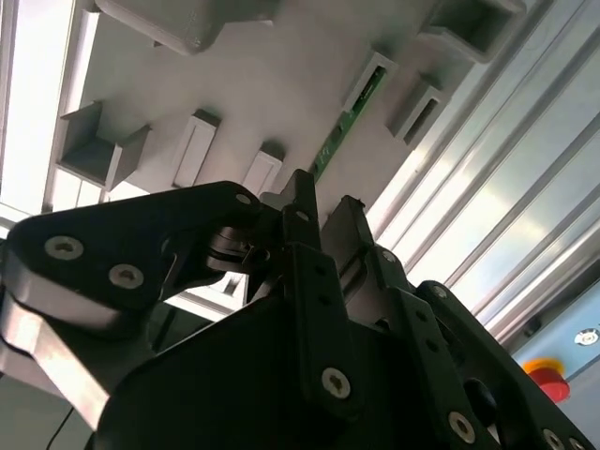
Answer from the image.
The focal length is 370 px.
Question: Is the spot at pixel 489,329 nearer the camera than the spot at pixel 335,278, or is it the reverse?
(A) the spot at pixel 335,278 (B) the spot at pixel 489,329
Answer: A

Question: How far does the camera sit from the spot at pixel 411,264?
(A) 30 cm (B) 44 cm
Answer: A

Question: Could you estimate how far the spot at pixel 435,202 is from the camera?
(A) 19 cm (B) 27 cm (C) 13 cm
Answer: B

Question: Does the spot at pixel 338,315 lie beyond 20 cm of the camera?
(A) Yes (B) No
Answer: B

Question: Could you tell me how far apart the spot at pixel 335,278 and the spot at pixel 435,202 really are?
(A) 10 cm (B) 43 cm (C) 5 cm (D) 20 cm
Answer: D

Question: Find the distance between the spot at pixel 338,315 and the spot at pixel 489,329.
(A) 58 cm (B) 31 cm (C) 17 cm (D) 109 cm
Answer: B

